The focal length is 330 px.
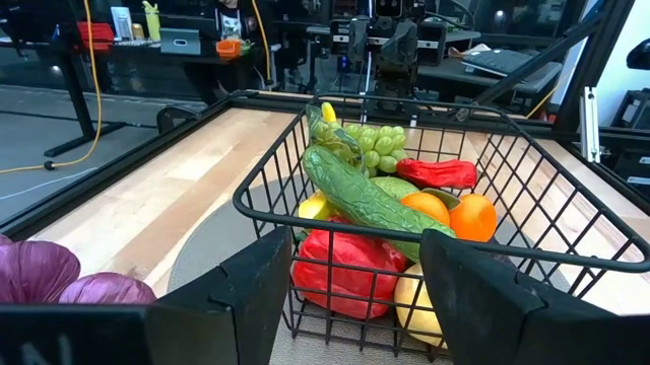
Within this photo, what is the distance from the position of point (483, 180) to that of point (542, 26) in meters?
3.681

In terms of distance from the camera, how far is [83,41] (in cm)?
217.2

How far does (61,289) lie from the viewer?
0.652 feet

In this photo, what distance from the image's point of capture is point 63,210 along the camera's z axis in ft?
1.227

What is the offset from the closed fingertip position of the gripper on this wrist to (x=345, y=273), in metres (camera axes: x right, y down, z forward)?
(0.003, 0.045, 0.130)

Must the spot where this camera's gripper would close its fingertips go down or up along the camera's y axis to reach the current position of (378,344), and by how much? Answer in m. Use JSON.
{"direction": "down", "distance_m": 0.102}

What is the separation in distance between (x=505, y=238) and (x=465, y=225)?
149mm

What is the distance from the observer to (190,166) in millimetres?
488

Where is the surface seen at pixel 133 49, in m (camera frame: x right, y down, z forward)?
(-1.247, -0.875, 2.086)

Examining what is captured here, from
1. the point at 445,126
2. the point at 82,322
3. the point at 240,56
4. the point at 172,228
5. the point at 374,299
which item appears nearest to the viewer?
the point at 82,322

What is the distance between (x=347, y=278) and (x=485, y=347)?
0.176 m

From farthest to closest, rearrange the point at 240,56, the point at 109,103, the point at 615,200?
the point at 109,103 → the point at 240,56 → the point at 615,200

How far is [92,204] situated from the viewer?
1.277 ft

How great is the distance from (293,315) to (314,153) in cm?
13.2

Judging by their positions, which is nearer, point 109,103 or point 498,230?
point 498,230

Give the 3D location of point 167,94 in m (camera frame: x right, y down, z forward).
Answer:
(-1.718, -0.968, 3.487)

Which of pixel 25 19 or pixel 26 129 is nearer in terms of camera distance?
pixel 25 19

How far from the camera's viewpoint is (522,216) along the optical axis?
0.408 meters

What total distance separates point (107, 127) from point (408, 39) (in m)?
3.409

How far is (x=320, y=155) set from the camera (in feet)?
0.896

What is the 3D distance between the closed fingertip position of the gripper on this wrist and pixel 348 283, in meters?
0.142

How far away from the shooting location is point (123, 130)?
312.2 centimetres

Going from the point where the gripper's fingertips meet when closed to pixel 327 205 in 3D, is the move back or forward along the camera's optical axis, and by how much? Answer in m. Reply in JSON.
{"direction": "forward", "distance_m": 0.157}

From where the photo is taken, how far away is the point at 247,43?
2.305 m

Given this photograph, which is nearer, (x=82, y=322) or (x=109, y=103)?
(x=82, y=322)

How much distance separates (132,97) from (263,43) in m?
1.948

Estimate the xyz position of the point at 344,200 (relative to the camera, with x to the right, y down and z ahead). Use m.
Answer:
(0.012, 0.011, 0.241)
